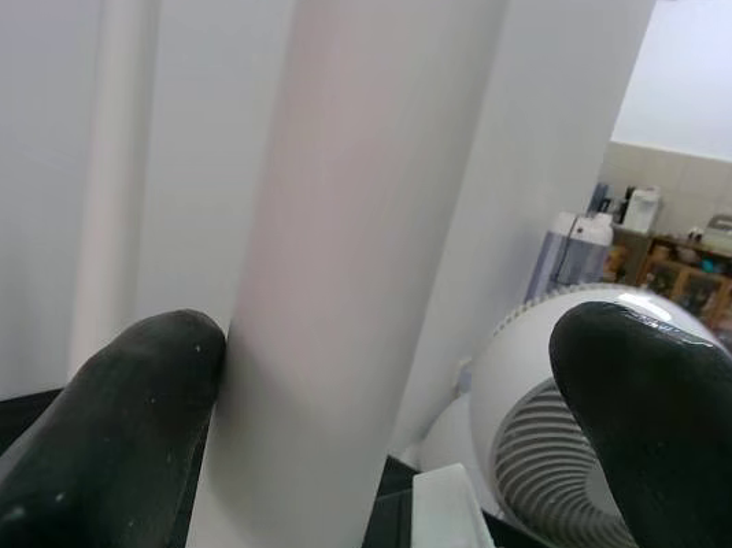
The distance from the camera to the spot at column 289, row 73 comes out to nine centimetres.
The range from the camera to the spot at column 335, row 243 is eight centimetres.
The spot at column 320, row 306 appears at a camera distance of eight centimetres.
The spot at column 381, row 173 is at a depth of eight centimetres.
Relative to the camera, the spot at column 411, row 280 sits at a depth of nine centimetres.
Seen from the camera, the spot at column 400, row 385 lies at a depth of ten centimetres.
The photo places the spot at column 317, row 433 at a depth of nine centimetres.
